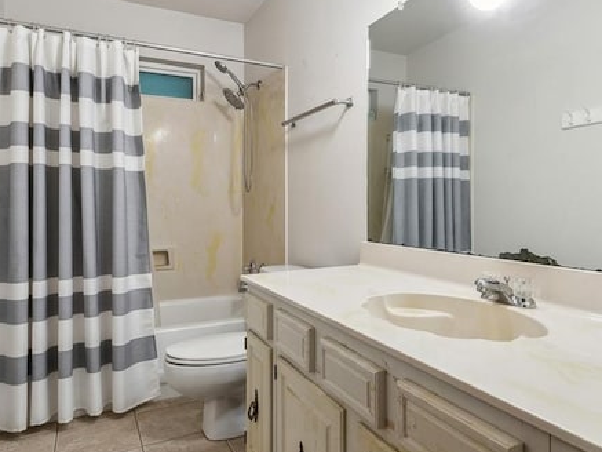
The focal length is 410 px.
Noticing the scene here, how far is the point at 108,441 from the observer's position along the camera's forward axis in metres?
1.91

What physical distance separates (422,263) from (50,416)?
1944 mm

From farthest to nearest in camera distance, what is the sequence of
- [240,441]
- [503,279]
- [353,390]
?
[240,441]
[503,279]
[353,390]

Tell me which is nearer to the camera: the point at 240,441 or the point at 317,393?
the point at 317,393

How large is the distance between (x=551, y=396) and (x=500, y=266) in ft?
2.24

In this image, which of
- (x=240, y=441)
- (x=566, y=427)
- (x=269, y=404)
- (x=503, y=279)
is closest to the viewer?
(x=566, y=427)

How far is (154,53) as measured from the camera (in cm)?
291

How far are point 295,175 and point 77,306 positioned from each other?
1.34 m

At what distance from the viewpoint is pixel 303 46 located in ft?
7.43

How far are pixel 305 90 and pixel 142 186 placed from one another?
103 cm

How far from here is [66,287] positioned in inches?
79.5

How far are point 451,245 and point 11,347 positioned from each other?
1.99 meters

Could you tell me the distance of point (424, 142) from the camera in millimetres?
1511

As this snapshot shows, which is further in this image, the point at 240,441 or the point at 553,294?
the point at 240,441

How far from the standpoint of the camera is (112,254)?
2.11 m

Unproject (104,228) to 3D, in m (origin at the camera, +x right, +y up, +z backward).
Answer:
(-1.03, -0.01, -2.17)

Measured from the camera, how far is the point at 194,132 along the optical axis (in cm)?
305

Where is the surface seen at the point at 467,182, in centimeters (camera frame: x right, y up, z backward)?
(56, 15, -133)

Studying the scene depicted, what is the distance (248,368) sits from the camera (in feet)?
4.96

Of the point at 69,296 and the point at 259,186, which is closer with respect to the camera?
the point at 69,296

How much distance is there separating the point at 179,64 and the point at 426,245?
95.8 inches

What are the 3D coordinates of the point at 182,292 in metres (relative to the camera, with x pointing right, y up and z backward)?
(-0.87, -0.49, -3.03)

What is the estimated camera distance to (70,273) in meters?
2.04
